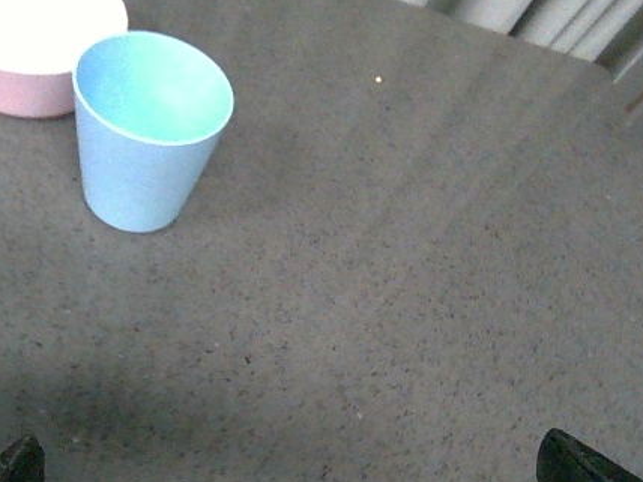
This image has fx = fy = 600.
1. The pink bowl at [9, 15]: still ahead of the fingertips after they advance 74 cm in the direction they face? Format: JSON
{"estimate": false}
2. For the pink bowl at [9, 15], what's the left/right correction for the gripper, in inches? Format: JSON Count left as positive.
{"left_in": 6}
